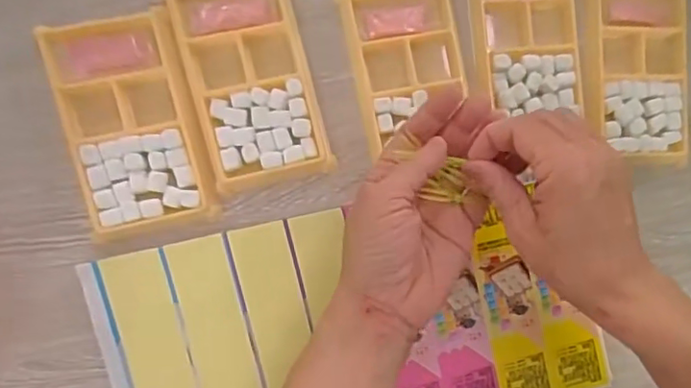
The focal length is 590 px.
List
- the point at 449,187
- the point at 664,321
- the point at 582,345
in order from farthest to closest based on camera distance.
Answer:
the point at 582,345
the point at 449,187
the point at 664,321

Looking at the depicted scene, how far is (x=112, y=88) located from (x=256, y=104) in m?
0.087

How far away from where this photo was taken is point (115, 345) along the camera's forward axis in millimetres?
398

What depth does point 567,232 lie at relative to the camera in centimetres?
29.2

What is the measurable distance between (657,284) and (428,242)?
131 mm

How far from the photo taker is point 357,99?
41.8 cm

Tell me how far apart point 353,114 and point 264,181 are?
0.076 meters

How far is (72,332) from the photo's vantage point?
39.6 cm

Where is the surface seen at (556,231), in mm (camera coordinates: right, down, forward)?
(112, 20, 297)

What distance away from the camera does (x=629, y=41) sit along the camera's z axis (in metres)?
0.417

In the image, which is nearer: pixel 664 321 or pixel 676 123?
pixel 664 321

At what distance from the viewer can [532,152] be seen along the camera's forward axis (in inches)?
12.01

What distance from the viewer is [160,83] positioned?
407 mm

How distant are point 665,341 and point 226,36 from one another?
32.9cm

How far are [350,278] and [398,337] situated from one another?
0.141 ft

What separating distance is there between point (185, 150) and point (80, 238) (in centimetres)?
8.9

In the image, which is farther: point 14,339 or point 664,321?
point 14,339

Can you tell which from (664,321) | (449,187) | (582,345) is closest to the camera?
(664,321)

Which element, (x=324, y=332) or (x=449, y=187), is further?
(x=449, y=187)

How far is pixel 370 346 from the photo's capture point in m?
0.318

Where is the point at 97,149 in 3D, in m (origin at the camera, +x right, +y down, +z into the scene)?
(-0.152, -0.025, 0.401)

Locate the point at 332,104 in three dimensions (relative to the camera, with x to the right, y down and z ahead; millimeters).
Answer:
(-6, -60, 422)

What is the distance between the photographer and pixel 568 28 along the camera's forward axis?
42.1 centimetres
